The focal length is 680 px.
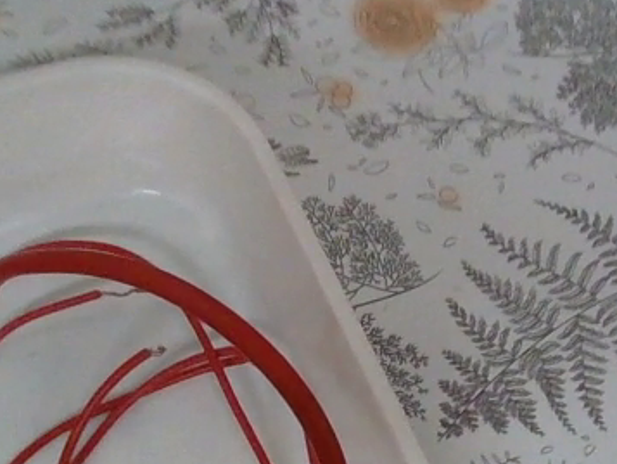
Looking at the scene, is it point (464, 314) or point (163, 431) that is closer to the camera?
point (163, 431)

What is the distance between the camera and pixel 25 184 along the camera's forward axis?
23.9 centimetres

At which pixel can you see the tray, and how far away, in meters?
(37,149), 0.228 meters

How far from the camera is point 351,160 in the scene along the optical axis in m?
0.284

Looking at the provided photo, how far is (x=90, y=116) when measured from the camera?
0.732 feet

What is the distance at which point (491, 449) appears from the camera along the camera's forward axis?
0.239 m

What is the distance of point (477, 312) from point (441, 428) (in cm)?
4.8

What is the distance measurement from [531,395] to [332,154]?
4.90 inches

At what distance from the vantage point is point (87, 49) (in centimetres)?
29.2

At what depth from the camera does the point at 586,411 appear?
0.249 m

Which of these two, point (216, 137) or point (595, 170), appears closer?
point (216, 137)

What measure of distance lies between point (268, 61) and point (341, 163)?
0.058 m

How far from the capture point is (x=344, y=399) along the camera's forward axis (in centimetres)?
19.3

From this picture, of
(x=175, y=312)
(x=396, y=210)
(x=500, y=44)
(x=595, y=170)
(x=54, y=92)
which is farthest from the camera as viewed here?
(x=500, y=44)

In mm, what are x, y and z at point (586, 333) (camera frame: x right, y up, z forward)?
(111, -40, 263)

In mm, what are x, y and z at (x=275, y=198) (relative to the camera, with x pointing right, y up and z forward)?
(-9, 10, 198)

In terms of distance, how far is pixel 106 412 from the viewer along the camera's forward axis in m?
0.226
